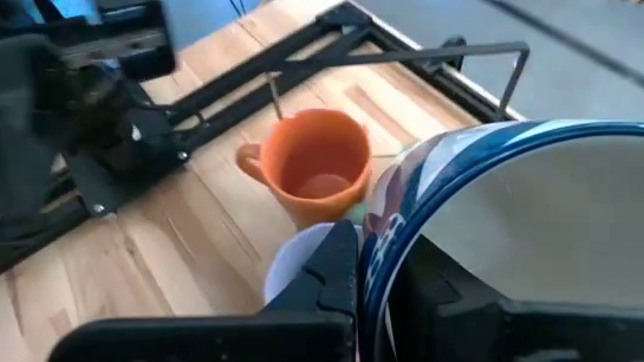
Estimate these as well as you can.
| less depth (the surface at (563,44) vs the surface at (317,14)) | the surface at (317,14) |
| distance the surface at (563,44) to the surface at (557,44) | 2.5cm |
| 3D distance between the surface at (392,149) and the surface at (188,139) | 25.2cm |
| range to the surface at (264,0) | 201.6cm |
